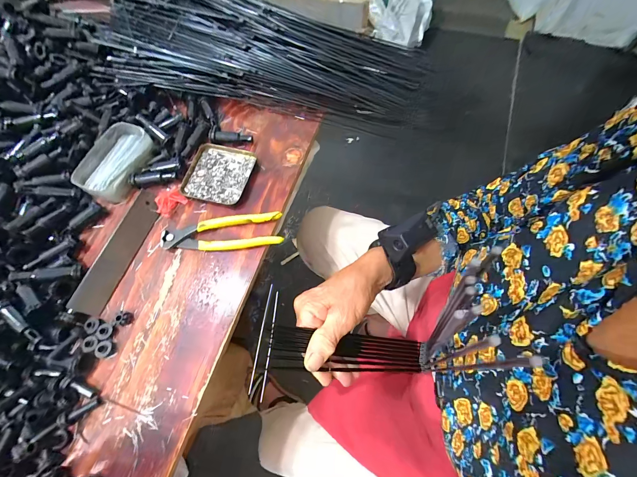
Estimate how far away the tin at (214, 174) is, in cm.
41.9
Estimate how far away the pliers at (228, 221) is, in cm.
38.0
